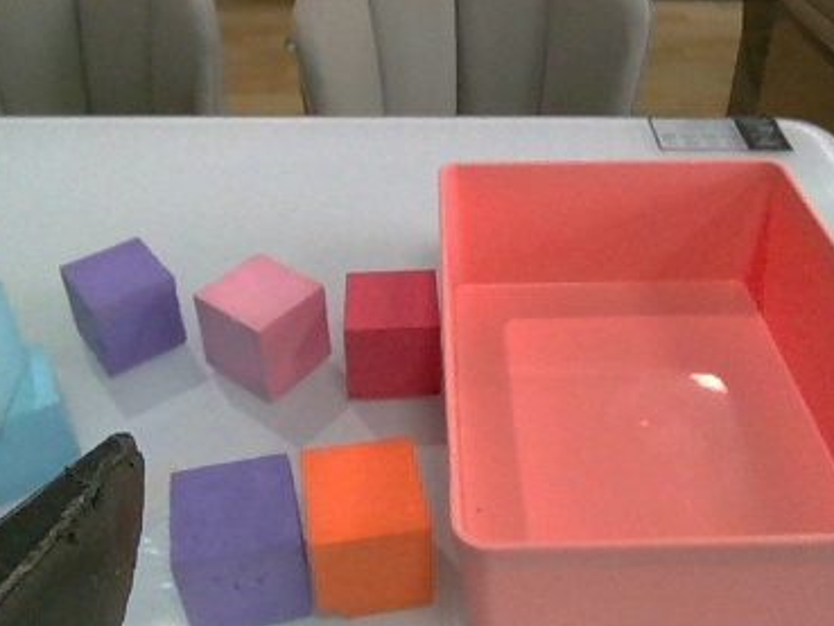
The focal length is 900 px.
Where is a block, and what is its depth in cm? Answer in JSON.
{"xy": [238, 541], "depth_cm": 41.6}
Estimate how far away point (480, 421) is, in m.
0.564
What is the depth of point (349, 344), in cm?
55.7
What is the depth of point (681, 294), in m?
0.672
